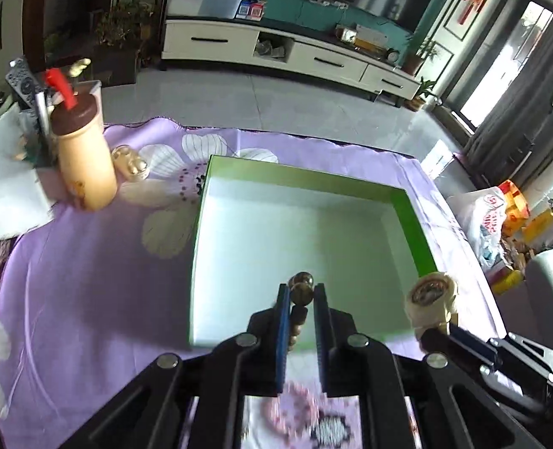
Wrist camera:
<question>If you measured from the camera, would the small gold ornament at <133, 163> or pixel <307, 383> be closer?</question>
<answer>Pixel <307, 383>.</answer>
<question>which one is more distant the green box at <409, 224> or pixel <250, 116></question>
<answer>Pixel <250, 116>.</answer>
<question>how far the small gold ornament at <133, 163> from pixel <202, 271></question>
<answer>About 18.8 cm.</answer>
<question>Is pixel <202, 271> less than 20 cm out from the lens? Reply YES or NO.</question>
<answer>NO.</answer>
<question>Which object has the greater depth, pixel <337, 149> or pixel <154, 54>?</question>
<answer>Pixel <154, 54>.</answer>
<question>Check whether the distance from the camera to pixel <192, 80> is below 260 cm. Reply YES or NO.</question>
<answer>YES.</answer>
